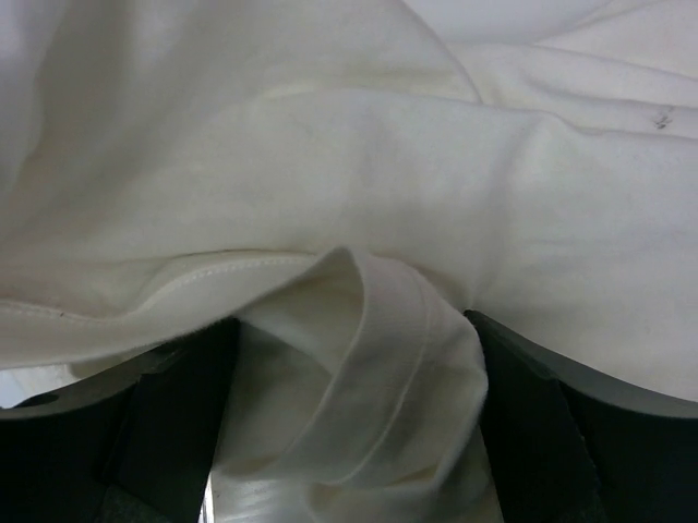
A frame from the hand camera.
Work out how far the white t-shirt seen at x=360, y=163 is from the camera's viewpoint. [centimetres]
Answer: 14.3 cm
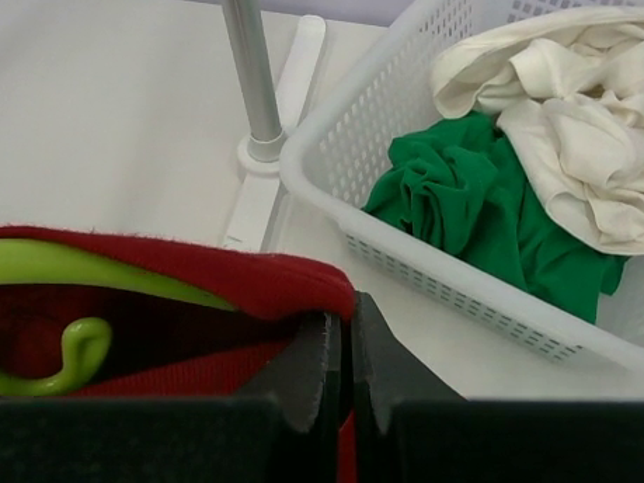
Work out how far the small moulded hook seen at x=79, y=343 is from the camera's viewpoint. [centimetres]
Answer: 13.6 cm
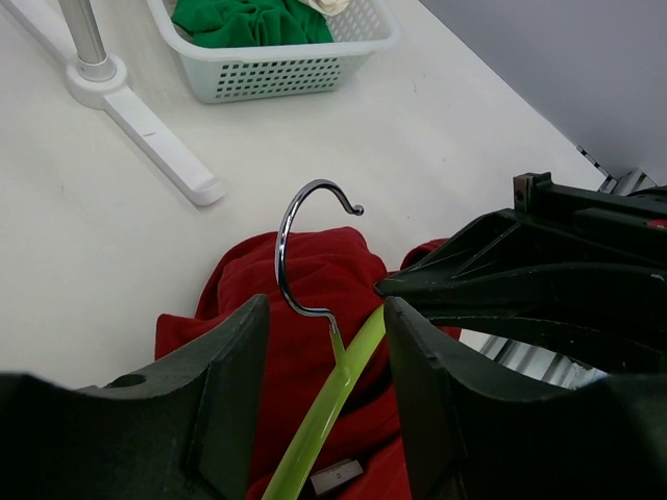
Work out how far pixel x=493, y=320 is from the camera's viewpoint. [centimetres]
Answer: 18.3 cm
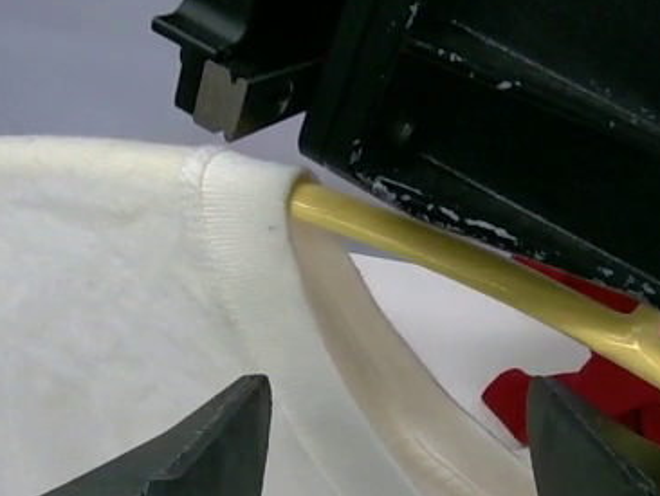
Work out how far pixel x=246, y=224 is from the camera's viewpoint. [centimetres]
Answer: 14.8 cm
